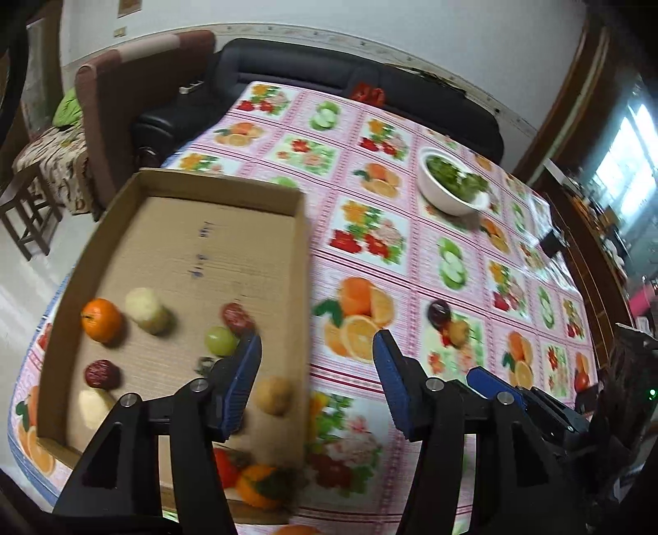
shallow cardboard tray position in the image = (222, 181)
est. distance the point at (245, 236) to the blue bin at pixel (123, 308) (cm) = blue bin not found
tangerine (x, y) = (101, 320)
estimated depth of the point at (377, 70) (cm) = 104.6
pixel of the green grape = (221, 340)
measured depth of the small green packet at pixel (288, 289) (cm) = not found
